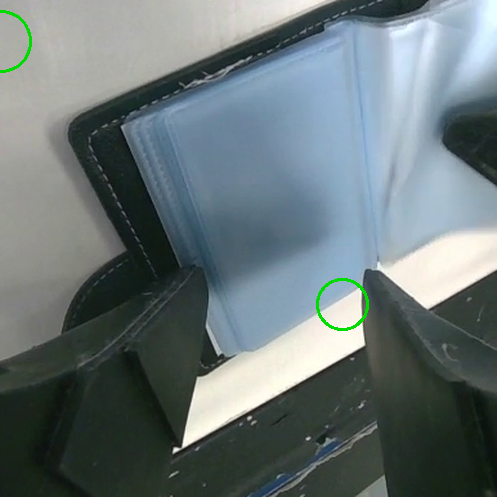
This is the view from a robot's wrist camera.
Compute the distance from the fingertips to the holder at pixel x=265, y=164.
1.3 inches from the fingertips.
